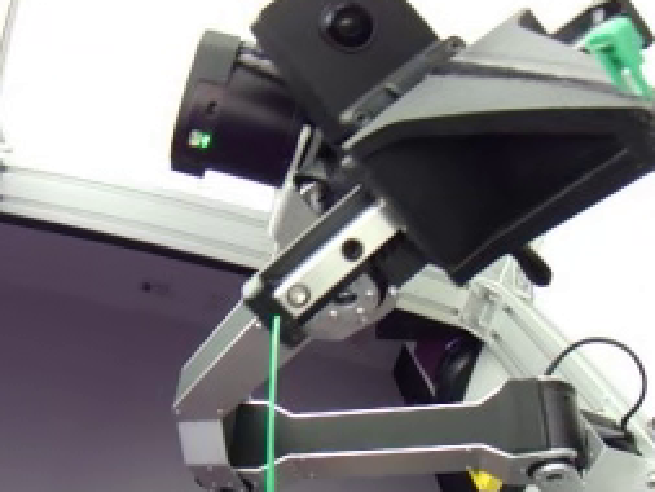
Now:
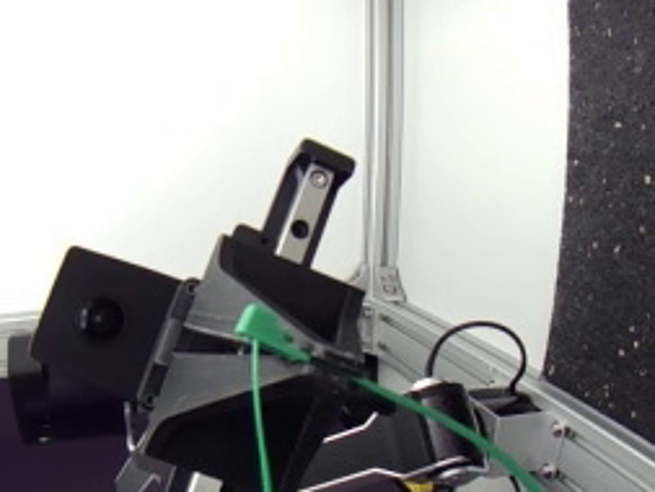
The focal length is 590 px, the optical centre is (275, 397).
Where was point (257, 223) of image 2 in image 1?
hidden
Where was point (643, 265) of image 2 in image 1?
out of view
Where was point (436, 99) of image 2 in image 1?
hidden
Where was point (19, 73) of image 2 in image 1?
out of view
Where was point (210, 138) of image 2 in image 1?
hidden
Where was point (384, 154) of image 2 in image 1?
hidden
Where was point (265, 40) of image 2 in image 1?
[481, 0]
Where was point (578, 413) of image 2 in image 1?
out of view
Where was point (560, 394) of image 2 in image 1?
out of view
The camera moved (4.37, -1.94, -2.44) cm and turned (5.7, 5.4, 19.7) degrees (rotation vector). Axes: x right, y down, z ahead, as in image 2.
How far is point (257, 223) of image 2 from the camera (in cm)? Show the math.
Same point in image 1: hidden, so can't triangulate
Depth by eye ≈ 78.0 cm
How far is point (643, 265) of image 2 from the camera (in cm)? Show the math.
Same point in image 1: out of view, so can't triangulate
Depth by eye ≈ 37.2 cm
